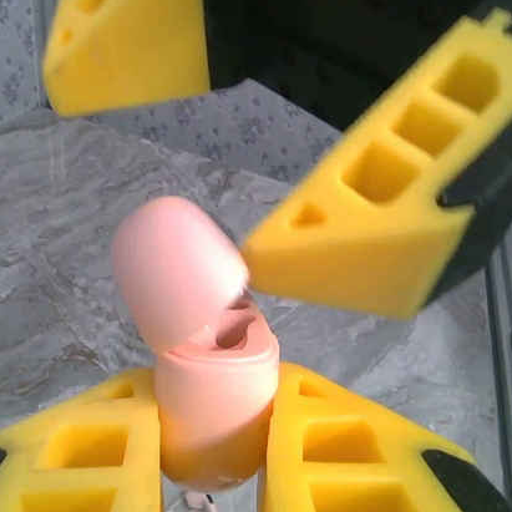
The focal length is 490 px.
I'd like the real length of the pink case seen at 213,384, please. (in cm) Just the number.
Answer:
4.7
